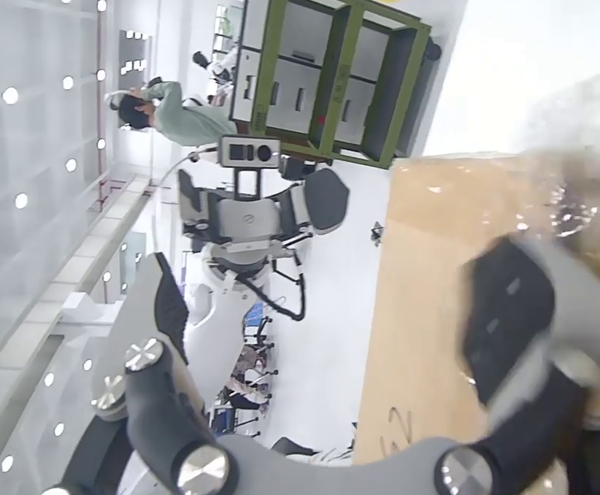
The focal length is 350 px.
(1) Distance from camera to the green shelving cart at pixel (333, 75): does it exceed 270cm? True or false?
Solution: False.
(2) What's the as-the-crow-flies distance from the green shelving cart at pixel (333, 75) to the spot at pixel (482, 33) in centimetres? Tell me briefly.
Solution: About 126cm apart.
(3) Work out how far the spot at pixel (424, 290) is from the camera's viewpoint. [centimetres] Tell me briefly.
Solution: The depth is 16cm.
(4) Is the distance from the camera to the spot at pixel (336, 240) greater than the distance to the spot at pixel (582, 342)? True or false?
Solution: True.
(5) What's the depth to the spot at pixel (329, 429) in centimetres? Tell me briefly.
Solution: The camera is 229cm from the spot at pixel (329, 429).
(6) distance camera the spot at pixel (482, 33)
[centimetres] Tell me briefly.
Solution: 34cm, roughly.
(7) Depth reading at the spot at pixel (119, 165) in centimetres? Tell me briefly.
Solution: 632cm from the camera.
